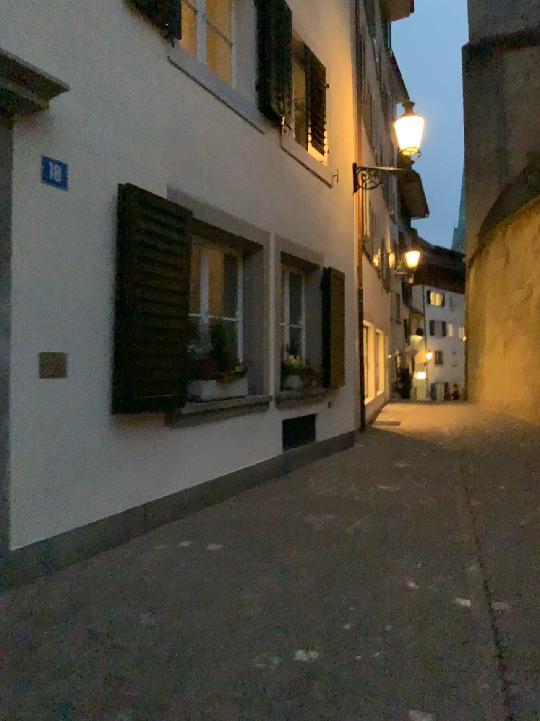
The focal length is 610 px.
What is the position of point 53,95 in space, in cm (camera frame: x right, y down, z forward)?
(-121, -147, 338)

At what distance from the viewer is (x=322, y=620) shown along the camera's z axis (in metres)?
3.06

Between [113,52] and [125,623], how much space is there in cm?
348

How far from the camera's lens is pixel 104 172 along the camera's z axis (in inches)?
155

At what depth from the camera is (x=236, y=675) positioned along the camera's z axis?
2517 millimetres

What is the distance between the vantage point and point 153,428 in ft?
14.8

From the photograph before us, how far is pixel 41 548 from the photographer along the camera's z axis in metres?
3.48

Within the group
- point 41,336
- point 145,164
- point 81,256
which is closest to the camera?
point 41,336

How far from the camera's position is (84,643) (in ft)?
8.89

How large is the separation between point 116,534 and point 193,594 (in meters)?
0.99

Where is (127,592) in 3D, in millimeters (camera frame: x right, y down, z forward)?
(-755, 1227, 3261)

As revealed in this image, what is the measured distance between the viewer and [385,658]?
2.72 m

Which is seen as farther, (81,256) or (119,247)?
(119,247)

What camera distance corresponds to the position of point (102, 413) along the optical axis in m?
3.96

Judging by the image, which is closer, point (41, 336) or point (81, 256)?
point (41, 336)

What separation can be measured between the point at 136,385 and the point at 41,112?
1776 mm

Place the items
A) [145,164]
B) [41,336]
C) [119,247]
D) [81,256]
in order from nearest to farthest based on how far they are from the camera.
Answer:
[41,336]
[81,256]
[119,247]
[145,164]

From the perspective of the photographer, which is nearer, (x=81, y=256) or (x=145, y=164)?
(x=81, y=256)

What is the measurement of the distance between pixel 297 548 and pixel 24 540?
5.58ft

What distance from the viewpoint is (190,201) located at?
4.90m

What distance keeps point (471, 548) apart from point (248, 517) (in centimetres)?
163

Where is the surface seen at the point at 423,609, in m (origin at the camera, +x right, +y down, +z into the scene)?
(0.81, 1.31, 3.23)

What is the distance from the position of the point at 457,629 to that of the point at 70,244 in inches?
118
